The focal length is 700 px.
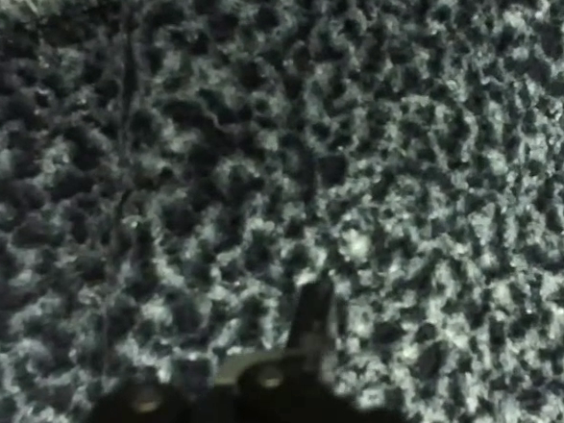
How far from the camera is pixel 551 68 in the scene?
0.248m

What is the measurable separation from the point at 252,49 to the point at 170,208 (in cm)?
5.8

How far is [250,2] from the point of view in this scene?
229 mm

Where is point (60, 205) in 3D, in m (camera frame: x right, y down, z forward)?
(-0.072, -0.002, 0.245)

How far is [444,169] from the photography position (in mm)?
228

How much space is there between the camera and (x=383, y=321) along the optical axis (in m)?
0.212

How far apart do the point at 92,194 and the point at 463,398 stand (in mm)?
137

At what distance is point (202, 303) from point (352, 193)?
0.057m

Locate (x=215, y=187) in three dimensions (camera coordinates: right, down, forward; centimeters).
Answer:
(-1.8, -0.7, 20.8)

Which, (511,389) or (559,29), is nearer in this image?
(511,389)

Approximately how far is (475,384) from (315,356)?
0.343ft

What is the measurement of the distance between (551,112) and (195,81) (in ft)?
0.427

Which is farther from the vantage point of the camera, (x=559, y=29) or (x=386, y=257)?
(x=559, y=29)

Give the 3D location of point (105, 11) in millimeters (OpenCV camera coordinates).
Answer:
(-65, -75, 276)

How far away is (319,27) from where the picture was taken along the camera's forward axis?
9.22 inches

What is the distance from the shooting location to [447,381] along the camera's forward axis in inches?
8.27

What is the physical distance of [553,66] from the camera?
24.8 cm

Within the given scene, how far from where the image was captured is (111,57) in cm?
26.8

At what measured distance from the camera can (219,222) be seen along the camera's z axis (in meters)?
0.206

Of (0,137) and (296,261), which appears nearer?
(296,261)

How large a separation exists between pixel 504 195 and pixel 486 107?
0.032 metres
